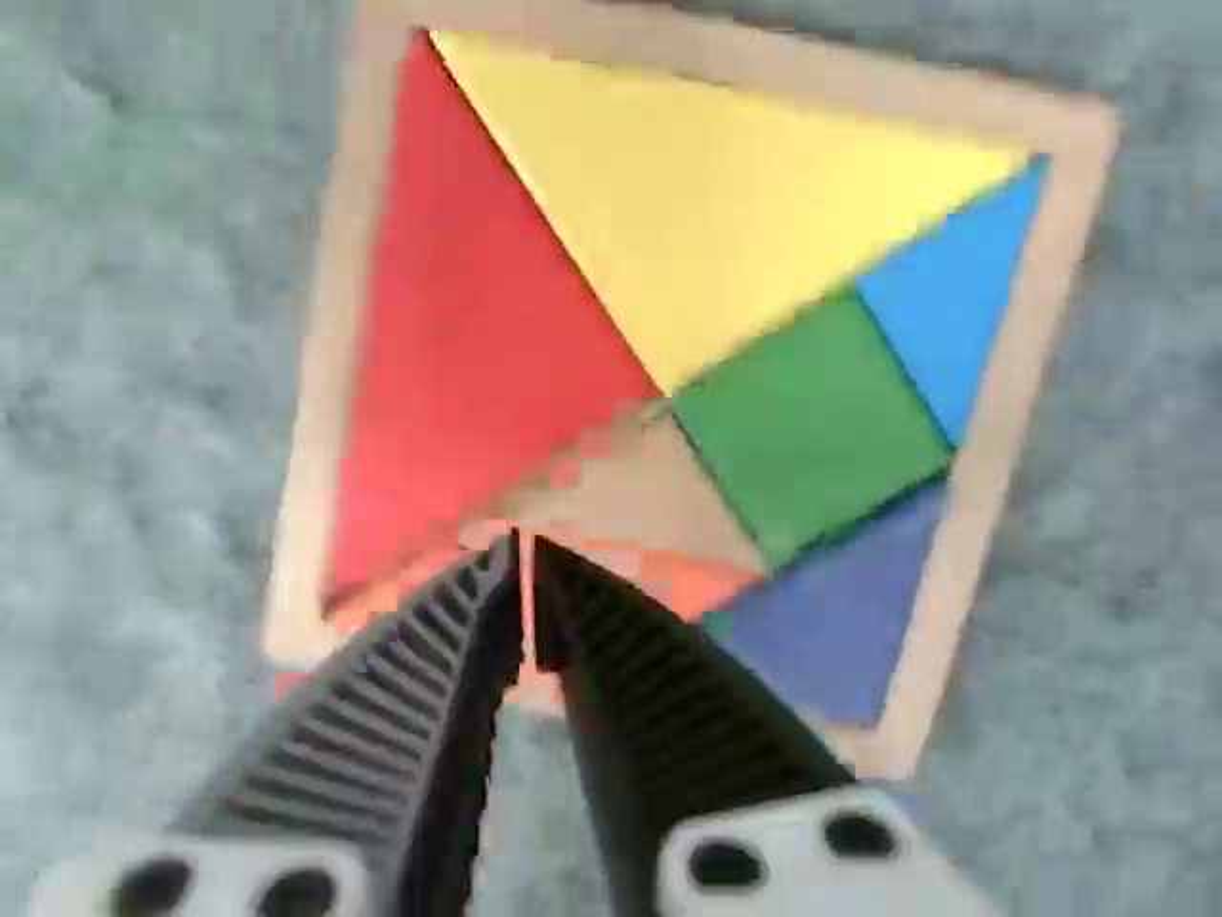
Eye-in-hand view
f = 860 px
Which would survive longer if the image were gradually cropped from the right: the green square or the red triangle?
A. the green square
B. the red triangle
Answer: B.
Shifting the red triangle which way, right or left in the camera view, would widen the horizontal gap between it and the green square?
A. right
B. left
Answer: B.
